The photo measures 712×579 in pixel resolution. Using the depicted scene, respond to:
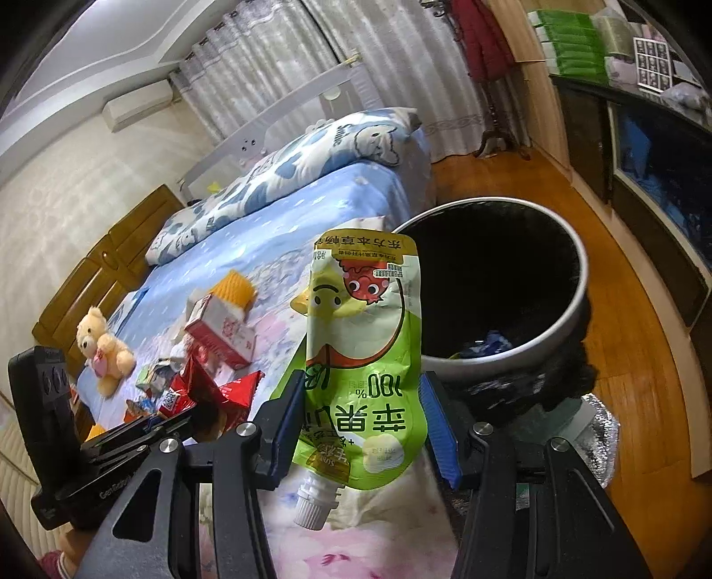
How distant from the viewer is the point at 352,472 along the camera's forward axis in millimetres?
97

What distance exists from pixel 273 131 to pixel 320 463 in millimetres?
1904

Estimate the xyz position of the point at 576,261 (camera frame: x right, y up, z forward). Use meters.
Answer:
(0.166, 0.034, 0.162)

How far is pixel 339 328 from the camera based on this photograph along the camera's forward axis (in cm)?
11.6

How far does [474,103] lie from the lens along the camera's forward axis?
1.548 meters

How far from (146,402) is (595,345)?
3.554ft

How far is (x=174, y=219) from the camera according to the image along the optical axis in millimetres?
1779

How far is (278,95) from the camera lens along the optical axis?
5.905 ft

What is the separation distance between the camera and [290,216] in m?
0.773

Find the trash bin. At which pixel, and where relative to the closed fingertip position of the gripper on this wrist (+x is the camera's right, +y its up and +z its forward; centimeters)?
(574, 312), offset (13.4, 3.2, 0.7)

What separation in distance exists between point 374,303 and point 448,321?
233 mm

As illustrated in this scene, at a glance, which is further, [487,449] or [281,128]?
[281,128]

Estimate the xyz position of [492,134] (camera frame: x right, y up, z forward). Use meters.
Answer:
(0.994, 1.302, 1.613)

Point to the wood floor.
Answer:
[623, 339]

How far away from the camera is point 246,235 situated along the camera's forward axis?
87.8 centimetres

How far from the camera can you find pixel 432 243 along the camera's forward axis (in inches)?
11.82

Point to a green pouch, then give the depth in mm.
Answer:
(363, 356), 115 mm

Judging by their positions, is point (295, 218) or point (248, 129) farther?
point (248, 129)

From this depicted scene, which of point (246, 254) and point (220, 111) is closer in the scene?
point (246, 254)

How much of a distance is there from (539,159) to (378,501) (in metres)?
2.103
